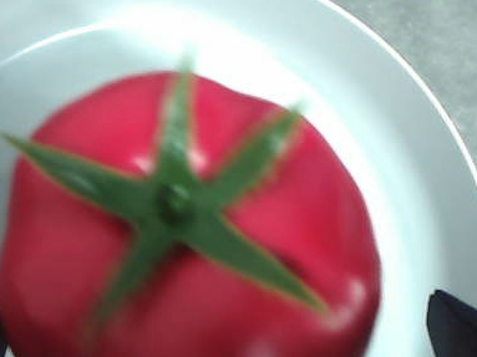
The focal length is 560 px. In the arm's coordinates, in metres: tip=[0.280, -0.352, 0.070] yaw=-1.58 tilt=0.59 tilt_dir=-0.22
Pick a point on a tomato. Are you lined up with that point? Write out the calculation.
Tomato: pixel (188, 273)
Going straight down, the gripper lands at: (225, 309)
Offset right in the picture ≈ -0.010 m
Offset up in the picture ≈ 0.007 m
Picture right, in the arm's axes = (cos(yaw), sin(yaw)) = (cos(-1.58), sin(-1.58)) = (-0.009, -1.000)
Picture up, in the arm's axes = (-sin(yaw), cos(yaw)) = (1.000, -0.009)
Move = offset right × picture right + offset up × picture up = -0.010 × (-0.009, -1.000) + 0.007 × (1.000, -0.009) = (0.007, 0.010) m
Goal = tip + move = (0.280, -0.352) + (0.007, 0.010) = (0.287, -0.342) m
Length of the move = √(0.007² + 0.010²) = 0.012 m
Lined up (within 0.02 m)? 0.012 < 0.02, so yes
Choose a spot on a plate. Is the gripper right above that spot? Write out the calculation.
Plate: pixel (411, 123)
Going straight down, the gripper lands at: (225, 309)
Offset right in the picture ≈ 0.063 m
Offset up in the picture ≈ 0.056 m
Picture right, in the arm's axes = (cos(yaw), sin(yaw)) = (cos(-1.58), sin(-1.58)) = (-0.009, -1.000)
Picture up, in the arm's axes = (-sin(yaw), cos(yaw)) = (1.000, -0.009)
Move = offset right × picture right + offset up × picture up = 0.063 × (-0.009, -1.000) + 0.056 × (1.000, -0.009) = (0.055, -0.064) m
Goal = tip + move = (0.280, -0.352) + (0.055, -0.064) = (0.335, -0.416) m
Length of the move = √(0.055² + (-0.064)²) = 0.084 m
Lined up (within 0.02 m)? 0.084 ≥ 0.02, so no
